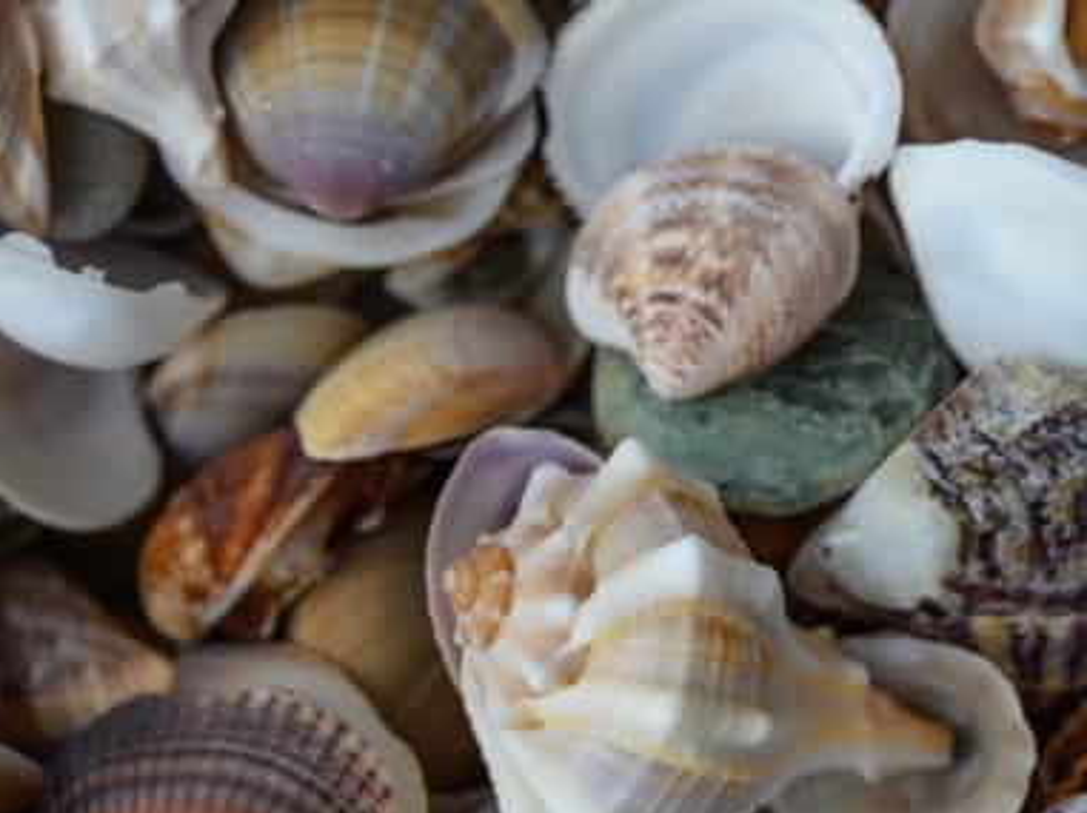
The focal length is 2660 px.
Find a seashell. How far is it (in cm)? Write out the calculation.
Location: (651, 671)
Edges: (457, 563), (942, 763)
Size in pixels = √((942 − 457)² + (763 − 563)²) = 525 px
Actual size ≈ 4.4 cm
Distance from the camera = focal length × actual size ÷ size in pixels = 2660 × 4.4 ÷ 525 = 22.3 cm
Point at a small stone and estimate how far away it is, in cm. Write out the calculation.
Location: (794, 406)
Edges: (606, 449), (954, 360)
Size in pixels = √((954 − 606)² + (449 − 360)²) = 359 px
Actual size ≈ 3.3 cm
Distance from the camera = focal length × actual size ÷ size in pixels = 2660 × 3.3 ÷ 359 = 24.5 cm
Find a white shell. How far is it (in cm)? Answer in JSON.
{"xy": [52, 286], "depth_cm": 24.5}
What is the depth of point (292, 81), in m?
0.24
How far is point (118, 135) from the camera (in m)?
0.26
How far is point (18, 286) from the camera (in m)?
0.25
